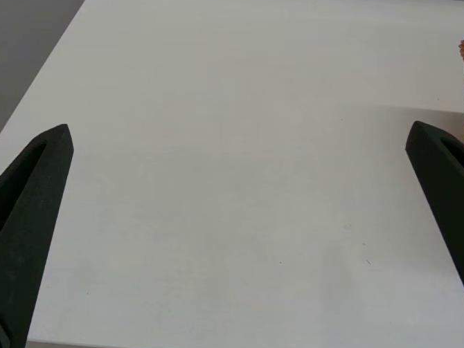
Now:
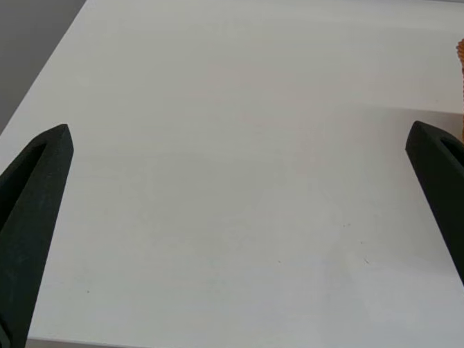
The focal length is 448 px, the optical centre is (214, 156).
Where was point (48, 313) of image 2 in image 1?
[47, 314]
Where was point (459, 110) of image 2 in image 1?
[461, 109]
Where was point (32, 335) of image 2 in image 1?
[31, 336]
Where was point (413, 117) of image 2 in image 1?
[413, 117]
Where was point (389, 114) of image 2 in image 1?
[390, 114]
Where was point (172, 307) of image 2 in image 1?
[171, 308]
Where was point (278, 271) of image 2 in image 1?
[278, 272]
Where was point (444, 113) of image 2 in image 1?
[447, 112]
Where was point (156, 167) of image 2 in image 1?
[155, 166]
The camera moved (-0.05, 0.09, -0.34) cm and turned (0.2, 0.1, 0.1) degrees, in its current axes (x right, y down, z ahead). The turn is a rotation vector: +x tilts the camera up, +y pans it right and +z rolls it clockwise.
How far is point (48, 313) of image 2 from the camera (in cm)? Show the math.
Match in image 1: (47, 314)
Lens distortion: small
Corrected for the turn = (47, 314) rotated by (-0.2, -0.1, -0.1) degrees = (46, 316)
Shift in y = 316 - 313 = 3 px, too small to triangulate
Depth by eye ~ 29.3 cm
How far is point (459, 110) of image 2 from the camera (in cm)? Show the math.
Match in image 1: (461, 109)
Lens distortion: small
Corrected for the turn = (461, 109) rotated by (-0.2, -0.1, -0.1) degrees = (460, 110)
Shift in x = 460 - 459 = 1 px, too small to triangulate
Depth by eye ~ 49.4 cm
